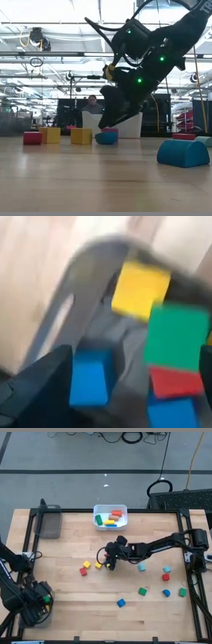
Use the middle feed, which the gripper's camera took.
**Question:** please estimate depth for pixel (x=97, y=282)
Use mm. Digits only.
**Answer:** 217

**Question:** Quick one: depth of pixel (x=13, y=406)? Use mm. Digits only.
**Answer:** 63

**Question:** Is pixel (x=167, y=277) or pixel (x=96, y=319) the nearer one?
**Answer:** pixel (x=167, y=277)

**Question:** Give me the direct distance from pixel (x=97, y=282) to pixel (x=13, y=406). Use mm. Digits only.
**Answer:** 162

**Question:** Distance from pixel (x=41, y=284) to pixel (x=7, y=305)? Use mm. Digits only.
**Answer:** 35

